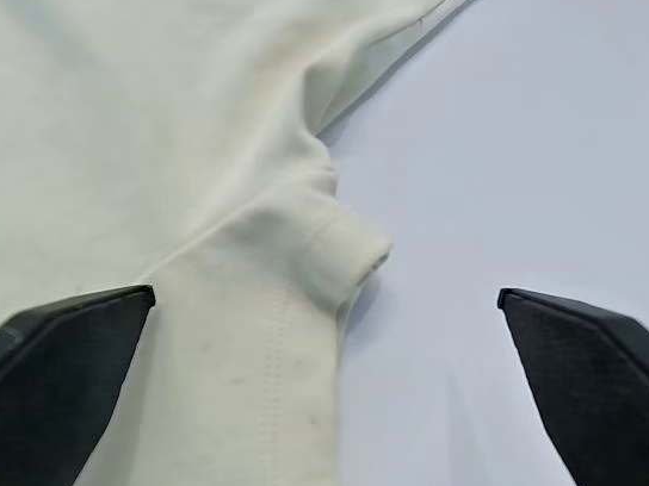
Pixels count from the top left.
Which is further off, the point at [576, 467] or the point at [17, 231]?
The point at [17, 231]

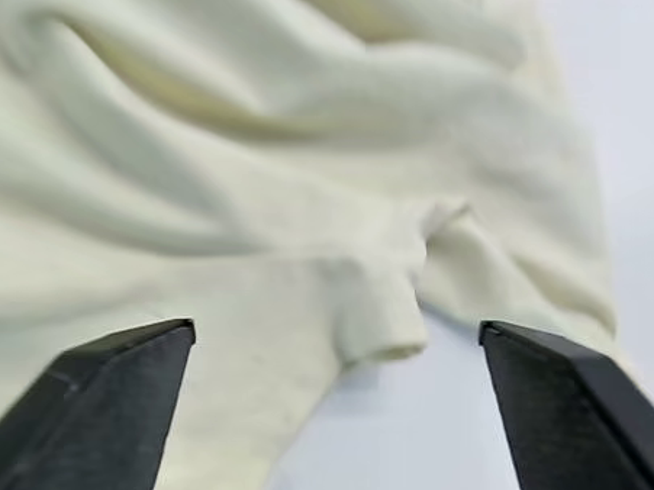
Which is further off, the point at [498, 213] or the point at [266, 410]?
The point at [498, 213]

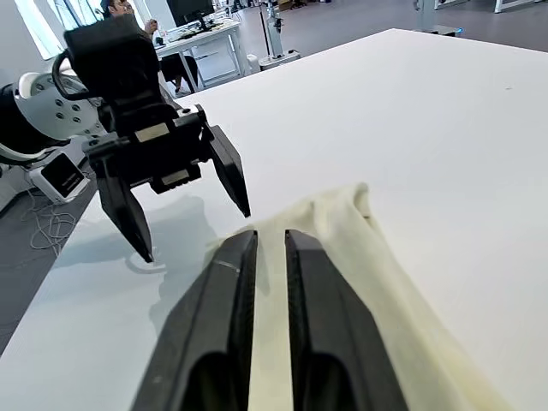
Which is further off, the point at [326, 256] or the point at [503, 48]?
The point at [503, 48]

